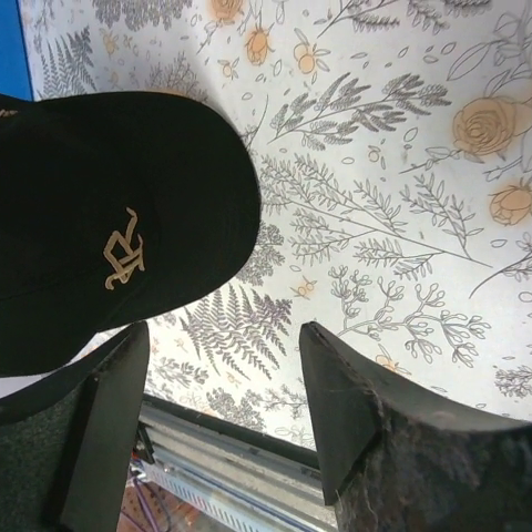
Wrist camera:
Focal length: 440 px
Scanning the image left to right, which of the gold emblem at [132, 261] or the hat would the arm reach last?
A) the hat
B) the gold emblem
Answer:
B) the gold emblem
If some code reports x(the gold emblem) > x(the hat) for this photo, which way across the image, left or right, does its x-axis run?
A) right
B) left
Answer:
A) right
